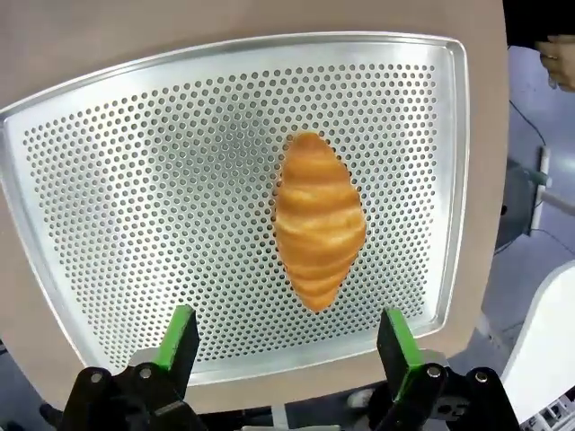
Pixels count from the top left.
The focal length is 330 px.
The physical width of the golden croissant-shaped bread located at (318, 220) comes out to 0.07 m.
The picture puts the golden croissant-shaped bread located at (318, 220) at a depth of 0.22 m.
